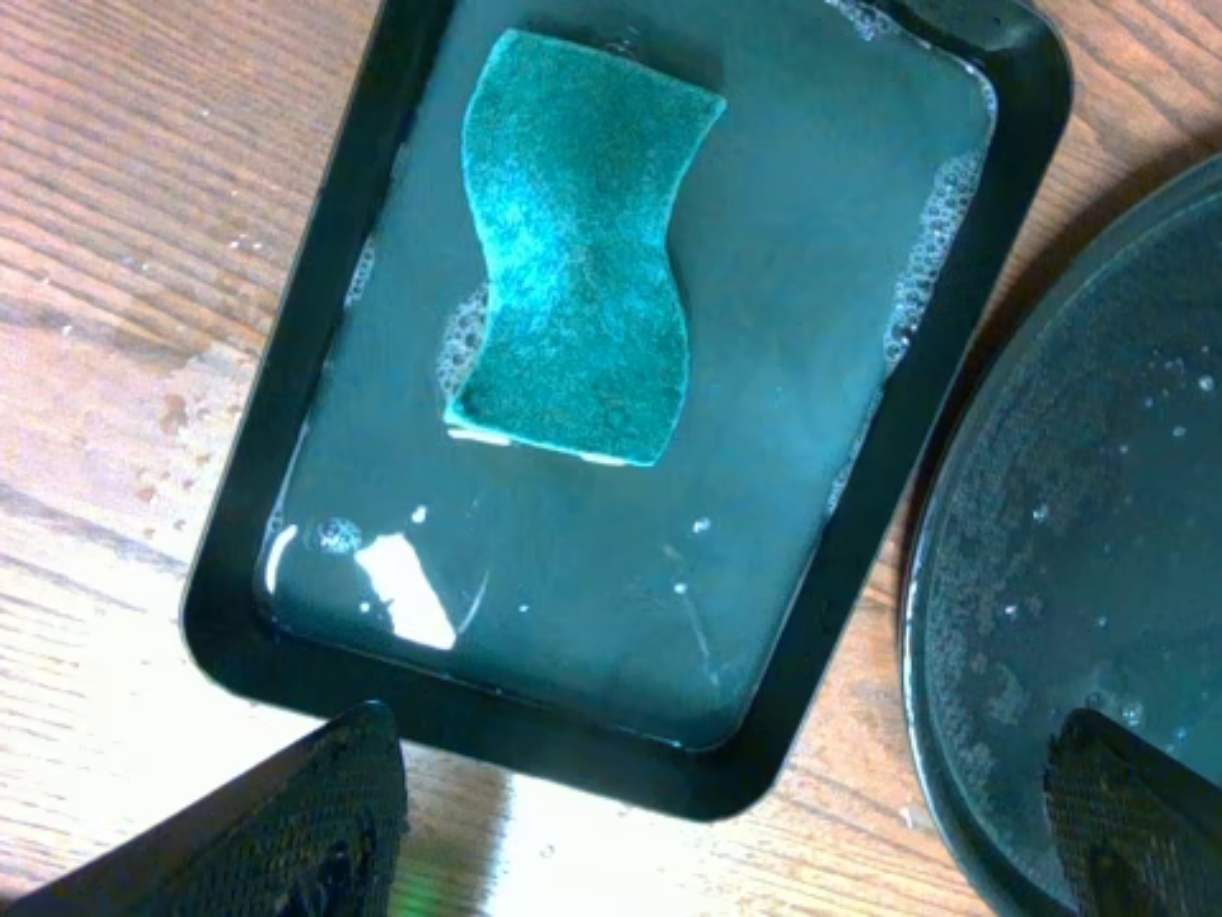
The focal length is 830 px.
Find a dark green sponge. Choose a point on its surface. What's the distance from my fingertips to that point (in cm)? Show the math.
Where the fingertips would meet: at (719, 754), depth ≈ 9.5 cm
Dark green sponge: at (586, 128), depth ≈ 23.9 cm
Ahead = object depth - fingertip depth = 23.9 - 9.5 = 14.4 cm
Right of the fingertips ≈ -4.0 cm
Down from the fingertips ≈ -13.0 cm
Straight-line distance = sqrt(ahead^2 + right^2 + down^2) = sqrt(14.4^2 + (-4.0)^2 + (-13.0)^2) = 19.8 cm
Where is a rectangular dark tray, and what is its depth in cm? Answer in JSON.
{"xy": [288, 671], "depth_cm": 25.5}
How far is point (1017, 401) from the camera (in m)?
0.295
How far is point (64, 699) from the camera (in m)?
0.267
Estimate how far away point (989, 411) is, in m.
0.284
